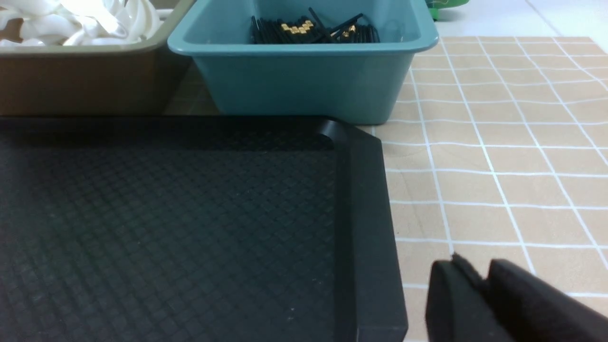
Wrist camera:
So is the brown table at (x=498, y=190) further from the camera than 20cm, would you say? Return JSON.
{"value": true}
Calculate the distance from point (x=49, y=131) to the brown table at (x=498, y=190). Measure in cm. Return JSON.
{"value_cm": 42.5}
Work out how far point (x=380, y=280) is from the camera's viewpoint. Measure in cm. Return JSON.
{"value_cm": 25.0}
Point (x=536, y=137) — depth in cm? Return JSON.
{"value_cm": 40.7}
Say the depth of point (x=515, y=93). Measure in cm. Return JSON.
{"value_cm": 47.8}
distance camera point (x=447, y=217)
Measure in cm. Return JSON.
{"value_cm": 33.3}
